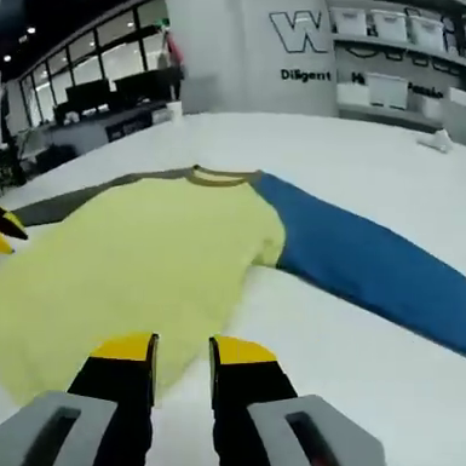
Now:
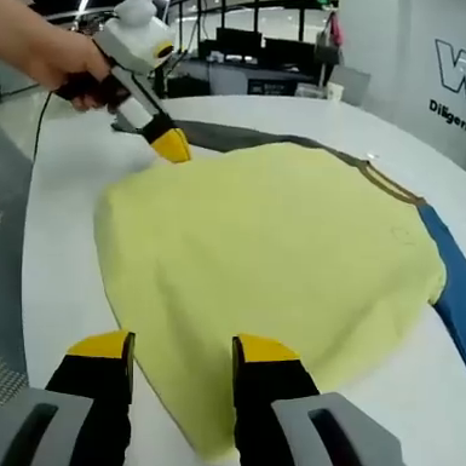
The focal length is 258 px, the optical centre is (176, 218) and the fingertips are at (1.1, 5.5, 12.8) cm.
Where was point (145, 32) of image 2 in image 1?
out of view
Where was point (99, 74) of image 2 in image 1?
out of view
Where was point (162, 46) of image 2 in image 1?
out of view
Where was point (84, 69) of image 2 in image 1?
out of view
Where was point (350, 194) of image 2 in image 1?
[181, 204]
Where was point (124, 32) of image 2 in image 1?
out of view
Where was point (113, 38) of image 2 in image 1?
out of view
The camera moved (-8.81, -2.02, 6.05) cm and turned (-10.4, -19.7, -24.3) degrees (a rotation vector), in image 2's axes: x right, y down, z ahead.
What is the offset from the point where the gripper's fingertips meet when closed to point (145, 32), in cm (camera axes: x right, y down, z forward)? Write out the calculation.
Match in image 1: out of view, so can't triangulate
Estimated depth ≈ 21.1 cm
Right of the camera ≈ -3.1 cm
Down from the camera ≈ -19.1 cm
Offset = (right, down, depth) - fingertips = (-3.1, -19.1, 21.1) - (1.1, 5.5, 12.8) = (-4.2, -24.6, 8.3) cm
Would the fingertips close on that exact spot? no
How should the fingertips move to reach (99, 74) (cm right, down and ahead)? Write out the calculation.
Match in image 1: out of view, so can't triangulate
Estimated depth ≈ 22.5 cm
Right of the camera ≈ -7.8 cm
Down from the camera ≈ -14.7 cm
Offset = (right, down, depth) - fingertips = (-7.8, -14.7, 22.5) - (1.1, 5.5, 12.8) = (-8.9, -20.2, 9.7) cm
Would the fingertips close on that exact spot? no
